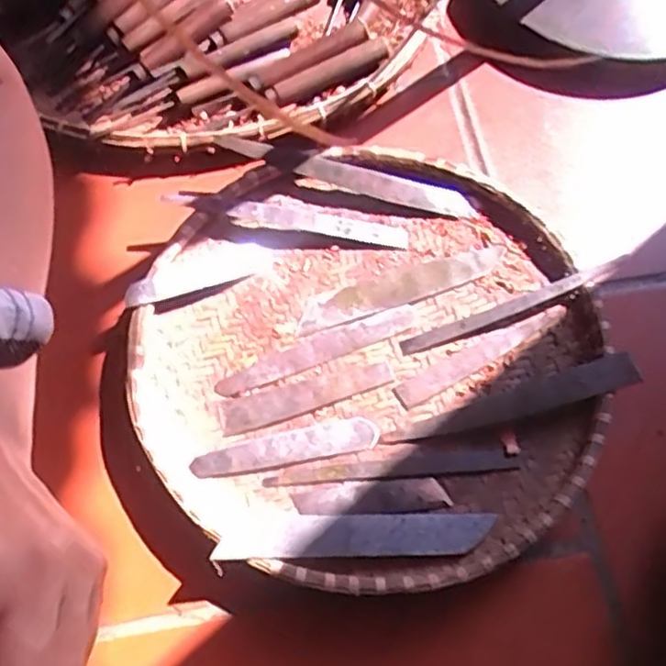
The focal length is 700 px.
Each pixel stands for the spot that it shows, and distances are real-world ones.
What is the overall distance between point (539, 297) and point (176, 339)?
274 mm

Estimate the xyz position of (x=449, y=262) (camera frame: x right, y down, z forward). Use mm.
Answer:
(92, -55, 546)

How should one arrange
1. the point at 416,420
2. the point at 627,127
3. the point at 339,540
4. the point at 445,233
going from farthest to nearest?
the point at 627,127, the point at 445,233, the point at 416,420, the point at 339,540

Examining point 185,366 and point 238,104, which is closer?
point 185,366

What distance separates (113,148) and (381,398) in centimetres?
29.4

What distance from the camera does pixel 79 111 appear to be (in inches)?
23.23

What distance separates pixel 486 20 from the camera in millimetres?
641

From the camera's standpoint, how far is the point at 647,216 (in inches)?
36.74

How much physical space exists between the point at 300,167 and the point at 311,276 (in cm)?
8.8

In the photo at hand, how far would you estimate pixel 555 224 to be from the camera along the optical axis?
578 mm

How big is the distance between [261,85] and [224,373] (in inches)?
9.69

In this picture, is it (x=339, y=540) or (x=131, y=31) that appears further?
(x=131, y=31)

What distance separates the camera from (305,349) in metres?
0.519

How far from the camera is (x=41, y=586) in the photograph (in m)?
0.204

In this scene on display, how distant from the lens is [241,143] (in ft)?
1.794

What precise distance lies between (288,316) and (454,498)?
0.590ft

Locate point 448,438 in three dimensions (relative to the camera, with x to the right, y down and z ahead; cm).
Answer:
(8.2, 7.5, 49.6)

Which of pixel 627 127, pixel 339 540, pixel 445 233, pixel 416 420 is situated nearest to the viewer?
pixel 339 540

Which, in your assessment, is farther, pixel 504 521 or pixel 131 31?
pixel 131 31

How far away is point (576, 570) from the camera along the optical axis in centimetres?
46.2

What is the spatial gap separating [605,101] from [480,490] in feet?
1.169

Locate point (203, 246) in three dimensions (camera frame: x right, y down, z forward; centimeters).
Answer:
(-10.0, -6.7, 53.7)

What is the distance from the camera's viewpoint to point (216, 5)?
582mm
